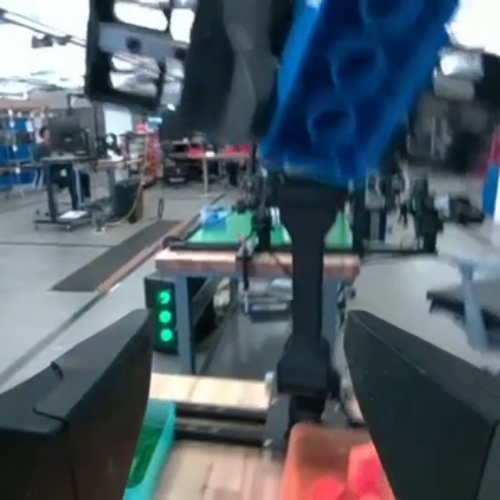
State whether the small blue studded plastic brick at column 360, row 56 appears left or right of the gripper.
right
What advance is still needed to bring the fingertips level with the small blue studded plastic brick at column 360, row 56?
1.9 centimetres
